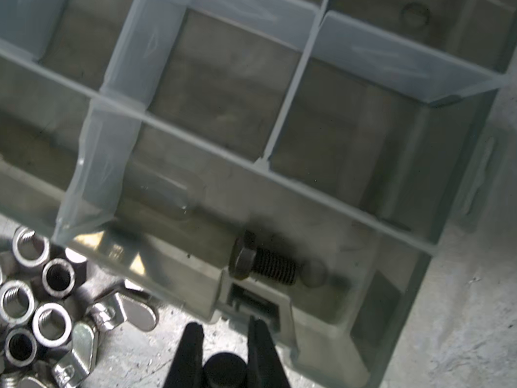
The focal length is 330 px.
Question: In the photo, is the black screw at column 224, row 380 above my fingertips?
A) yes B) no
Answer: B

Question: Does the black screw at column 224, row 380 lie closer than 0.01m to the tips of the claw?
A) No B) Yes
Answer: A

